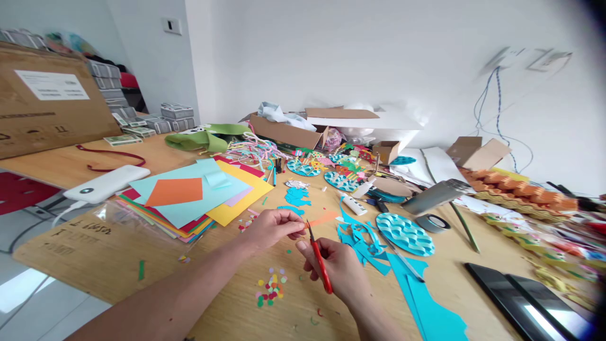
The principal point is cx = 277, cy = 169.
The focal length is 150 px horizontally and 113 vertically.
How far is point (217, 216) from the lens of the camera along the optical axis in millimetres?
340

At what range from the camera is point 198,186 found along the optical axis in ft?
1.351

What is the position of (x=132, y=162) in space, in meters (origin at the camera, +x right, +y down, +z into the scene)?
(-0.443, -0.030, 0.454)

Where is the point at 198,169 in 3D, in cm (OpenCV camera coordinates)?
(-24.9, -0.2, 47.4)

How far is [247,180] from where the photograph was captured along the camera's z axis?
462 millimetres

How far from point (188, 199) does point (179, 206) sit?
0.091ft

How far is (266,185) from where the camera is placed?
1.545 feet

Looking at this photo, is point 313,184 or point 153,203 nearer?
point 153,203

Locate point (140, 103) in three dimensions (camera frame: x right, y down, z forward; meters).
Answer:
(-1.226, -0.791, 1.335)

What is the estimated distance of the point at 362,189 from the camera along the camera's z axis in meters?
0.496

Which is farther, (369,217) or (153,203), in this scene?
(369,217)

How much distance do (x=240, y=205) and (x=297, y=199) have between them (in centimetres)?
17.5

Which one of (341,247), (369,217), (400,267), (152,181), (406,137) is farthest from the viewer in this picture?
(406,137)

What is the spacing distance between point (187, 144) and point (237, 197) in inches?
14.04

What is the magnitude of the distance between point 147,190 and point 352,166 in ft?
2.185

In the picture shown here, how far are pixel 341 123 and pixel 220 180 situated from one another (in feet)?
1.978

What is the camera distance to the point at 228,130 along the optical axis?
623mm

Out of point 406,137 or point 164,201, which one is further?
point 406,137

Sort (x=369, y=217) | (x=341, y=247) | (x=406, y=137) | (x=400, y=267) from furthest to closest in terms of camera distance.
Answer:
(x=406, y=137) > (x=369, y=217) > (x=400, y=267) > (x=341, y=247)

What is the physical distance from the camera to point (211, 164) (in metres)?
0.509

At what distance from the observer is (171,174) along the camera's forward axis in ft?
1.444

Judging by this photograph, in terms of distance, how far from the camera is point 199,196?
38.2 centimetres

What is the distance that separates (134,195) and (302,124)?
616 mm
